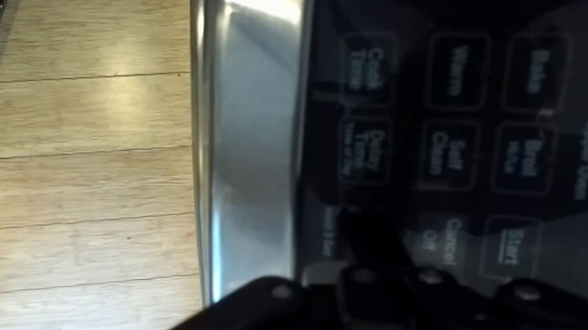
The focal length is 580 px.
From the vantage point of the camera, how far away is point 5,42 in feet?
3.119

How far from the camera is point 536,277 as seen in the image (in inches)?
6.69

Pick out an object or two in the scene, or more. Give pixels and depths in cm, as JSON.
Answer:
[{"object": "Delay Time button", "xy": [364, 150], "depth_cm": 17.0}, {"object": "Cook Time button", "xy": [368, 71], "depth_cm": 16.2}, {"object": "display", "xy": [481, 4], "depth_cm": 15.3}]

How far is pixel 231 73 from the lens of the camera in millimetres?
167

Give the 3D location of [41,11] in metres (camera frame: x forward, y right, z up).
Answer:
(0.947, -0.418, 0.254)

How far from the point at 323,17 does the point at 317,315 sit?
0.080 meters

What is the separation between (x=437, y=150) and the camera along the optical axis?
0.166 meters

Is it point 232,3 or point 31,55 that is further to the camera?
point 31,55

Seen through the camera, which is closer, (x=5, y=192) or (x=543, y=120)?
(x=543, y=120)

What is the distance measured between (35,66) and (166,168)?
0.945ft

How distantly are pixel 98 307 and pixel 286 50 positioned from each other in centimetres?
110.3

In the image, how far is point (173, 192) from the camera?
43.19 inches

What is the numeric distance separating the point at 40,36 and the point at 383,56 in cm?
93.5

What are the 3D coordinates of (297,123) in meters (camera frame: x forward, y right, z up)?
(0.169, 0.001, 0.012)

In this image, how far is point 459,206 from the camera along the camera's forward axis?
170mm

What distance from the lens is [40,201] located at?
105.0 centimetres

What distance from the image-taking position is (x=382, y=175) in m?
0.171

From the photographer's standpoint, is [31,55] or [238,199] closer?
[238,199]
